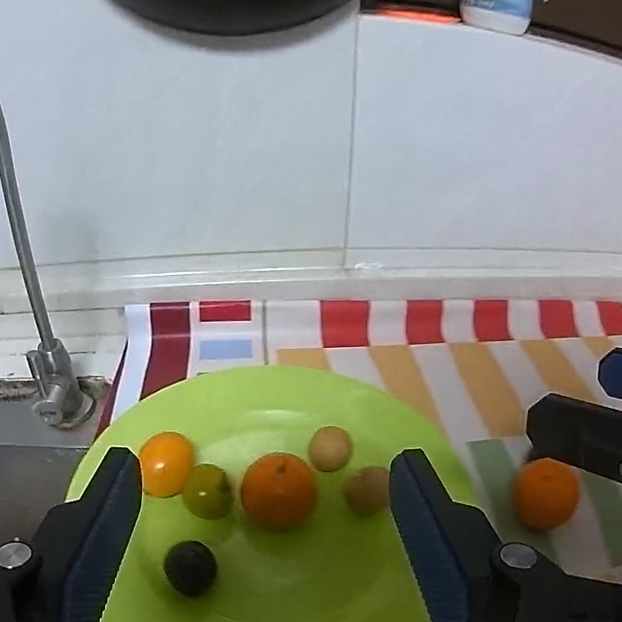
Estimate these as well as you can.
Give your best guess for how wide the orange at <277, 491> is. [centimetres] 4.0
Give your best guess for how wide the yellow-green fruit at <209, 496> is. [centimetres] 2.6
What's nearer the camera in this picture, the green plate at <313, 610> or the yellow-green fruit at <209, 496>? green plate
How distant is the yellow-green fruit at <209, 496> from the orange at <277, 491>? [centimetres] 3.7
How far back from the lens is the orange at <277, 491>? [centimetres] 24.2
